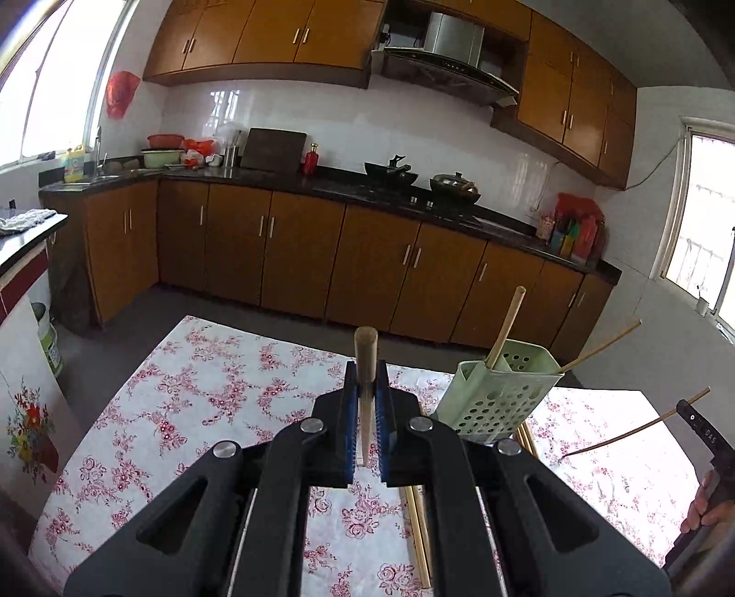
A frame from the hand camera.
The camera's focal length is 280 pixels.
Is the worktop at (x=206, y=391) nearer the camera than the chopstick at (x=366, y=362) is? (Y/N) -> N.
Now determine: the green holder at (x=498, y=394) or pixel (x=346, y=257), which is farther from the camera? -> Pixel (x=346, y=257).
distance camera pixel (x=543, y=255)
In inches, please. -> ~54.2 inches.
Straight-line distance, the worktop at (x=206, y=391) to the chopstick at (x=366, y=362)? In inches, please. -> ~11.9 inches.
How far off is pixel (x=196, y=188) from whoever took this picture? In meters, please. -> ~1.231 meters.
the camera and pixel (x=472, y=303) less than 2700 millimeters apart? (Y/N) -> Y.
